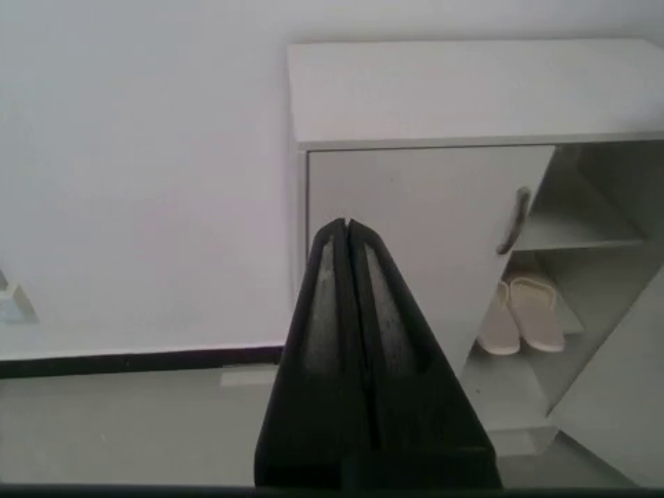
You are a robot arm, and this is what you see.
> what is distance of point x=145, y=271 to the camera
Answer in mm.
840
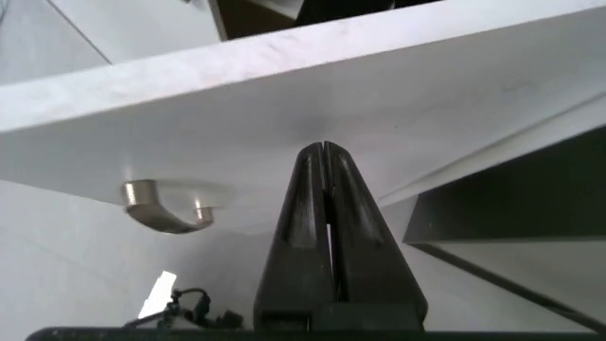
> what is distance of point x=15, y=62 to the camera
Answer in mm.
942
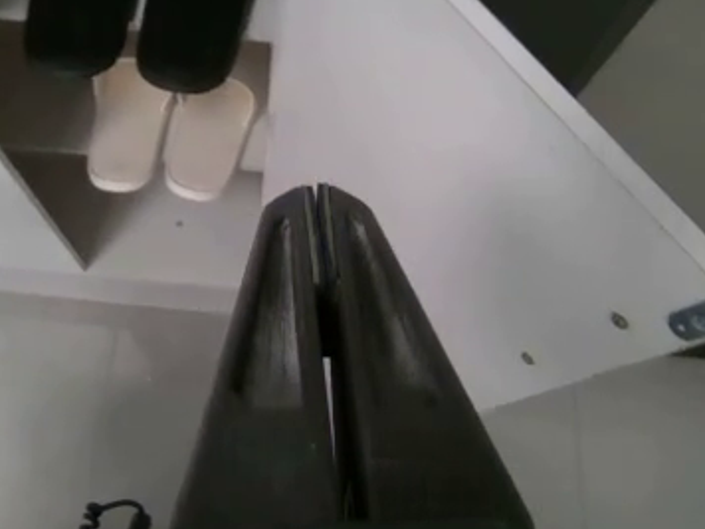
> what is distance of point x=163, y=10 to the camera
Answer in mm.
460
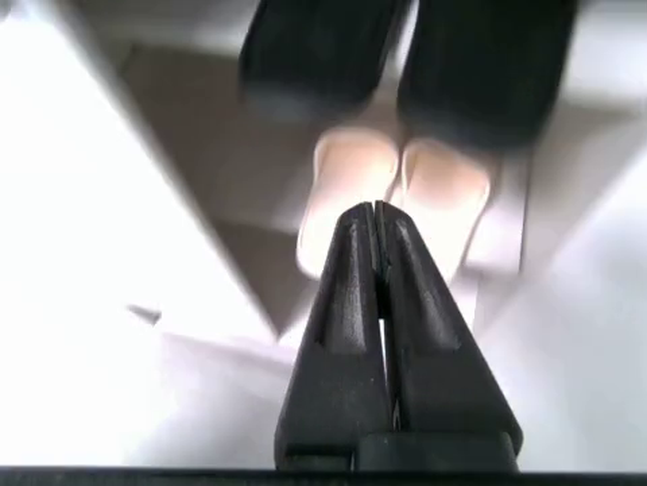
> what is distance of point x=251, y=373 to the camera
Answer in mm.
729
